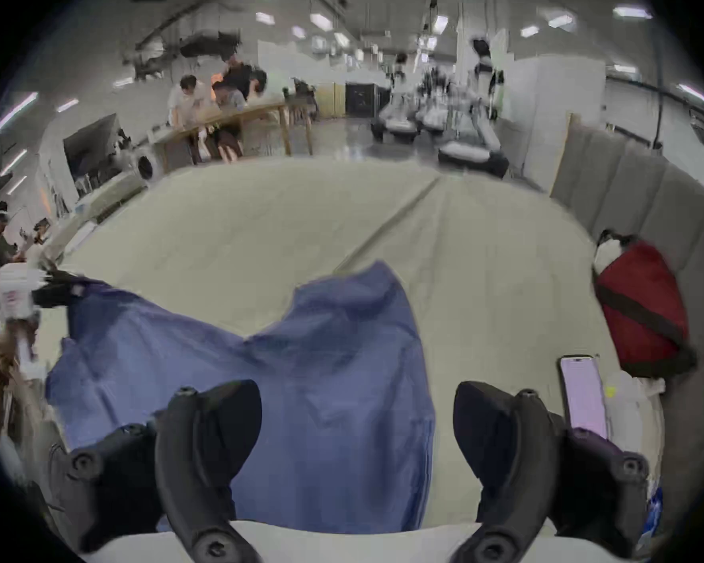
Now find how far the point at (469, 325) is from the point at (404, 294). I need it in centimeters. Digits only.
8.8

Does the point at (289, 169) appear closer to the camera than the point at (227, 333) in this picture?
No

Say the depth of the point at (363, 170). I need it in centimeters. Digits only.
62.9

